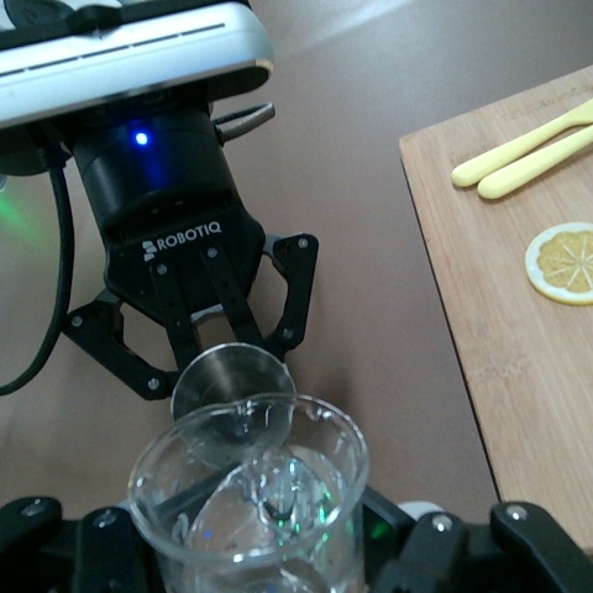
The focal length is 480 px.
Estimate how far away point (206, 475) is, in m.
0.134
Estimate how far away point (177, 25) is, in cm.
17.2
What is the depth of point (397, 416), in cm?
29.2
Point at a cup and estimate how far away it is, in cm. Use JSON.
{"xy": [245, 494], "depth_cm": 12.6}
